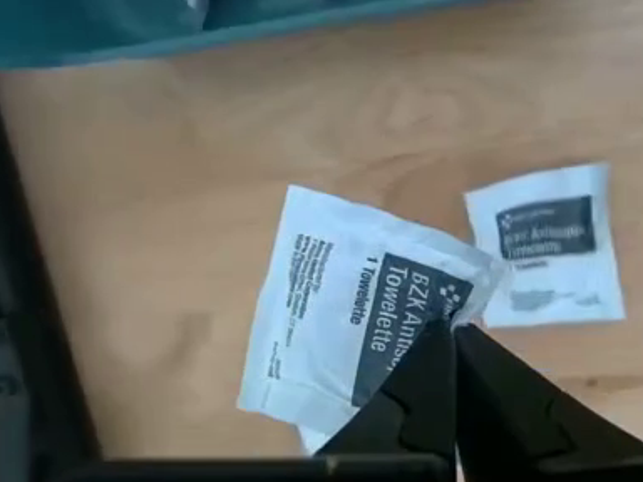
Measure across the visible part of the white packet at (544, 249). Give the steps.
Real size ≈ 5.4 cm
Endpoints: (536, 173), (552, 321)
Size in the image = √((552 − 536)² + (321 − 173)²) = 149 px
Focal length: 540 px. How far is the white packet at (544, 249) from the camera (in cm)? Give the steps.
Depth = focal length × real size ÷ size in the image = 540 × 5.4 ÷ 149 = 19.6 cm
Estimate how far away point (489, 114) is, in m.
0.188
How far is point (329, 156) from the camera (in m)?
0.199
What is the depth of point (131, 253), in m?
0.219
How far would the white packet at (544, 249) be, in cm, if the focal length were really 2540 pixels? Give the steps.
Depth = focal length × real size ÷ size in the image = 2540 × 5.4 ÷ 149 = 92.1 cm
